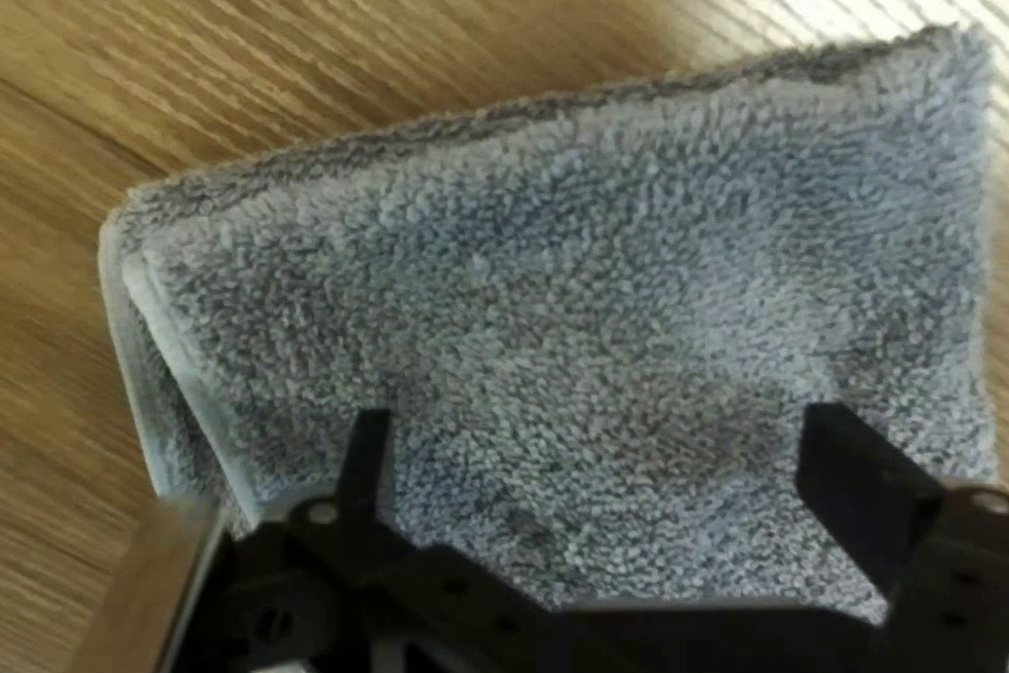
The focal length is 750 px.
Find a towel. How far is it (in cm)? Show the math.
Location: (603, 270)
Opposite edges: (142, 445), (980, 310)
Span in pixels = sqrt((980 - 142)**2 + (445 - 310)**2) = 849 px
Actual span ~ 20.4 cm
Depth = focal length * actual span / span in pixels = 750 * 20.4 / 849 = 18.0 cm
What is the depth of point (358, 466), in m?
0.133
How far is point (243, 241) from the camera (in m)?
0.166
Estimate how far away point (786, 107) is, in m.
0.162
